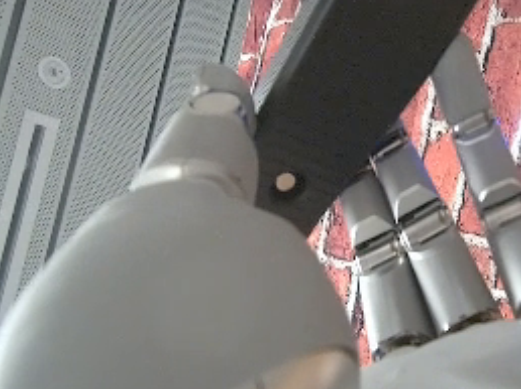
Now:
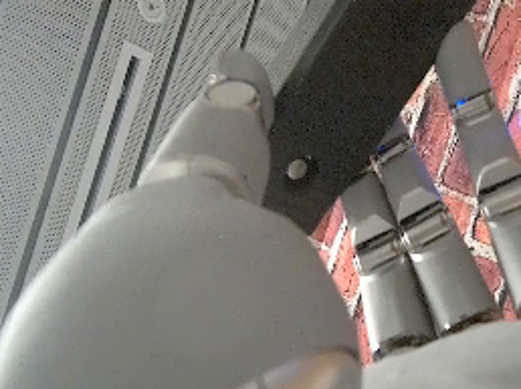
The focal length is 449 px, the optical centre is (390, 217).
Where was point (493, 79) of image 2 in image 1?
[406, 115]
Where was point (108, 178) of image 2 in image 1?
[19, 251]
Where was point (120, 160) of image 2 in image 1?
[31, 235]
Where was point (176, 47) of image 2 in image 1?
[84, 117]
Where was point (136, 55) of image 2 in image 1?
[41, 123]
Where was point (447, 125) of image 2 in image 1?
hidden
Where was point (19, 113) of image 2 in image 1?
out of view
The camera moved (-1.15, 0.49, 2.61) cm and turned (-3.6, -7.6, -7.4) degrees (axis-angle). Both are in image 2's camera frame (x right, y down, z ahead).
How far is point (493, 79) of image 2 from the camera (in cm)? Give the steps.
Match in image 1: (406, 115)
Lens distortion: small, but non-square pixels can throw off triangulation
Depth by eye: about 61.8 cm
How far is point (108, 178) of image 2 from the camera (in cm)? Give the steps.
Match in image 1: (19, 251)
Lens distortion: small
With the camera's turn undone = (19, 251) rotated by (3.6, 7.6, 7.4) degrees = (110, 181)
Shift in y = 181 - 178 = 3 px, too small to triangulate
Depth by eye: about 123.3 cm
